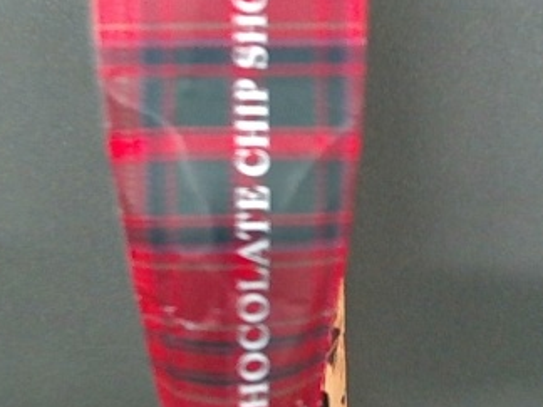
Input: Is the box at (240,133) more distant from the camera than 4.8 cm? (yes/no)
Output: Yes.
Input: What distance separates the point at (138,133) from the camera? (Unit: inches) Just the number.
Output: 3.6
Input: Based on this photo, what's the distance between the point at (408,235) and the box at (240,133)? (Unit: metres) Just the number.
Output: 0.101
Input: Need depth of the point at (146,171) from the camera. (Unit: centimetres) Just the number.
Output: 9.2
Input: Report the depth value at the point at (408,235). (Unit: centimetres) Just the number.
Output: 17.9
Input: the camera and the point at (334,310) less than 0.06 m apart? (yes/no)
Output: No.
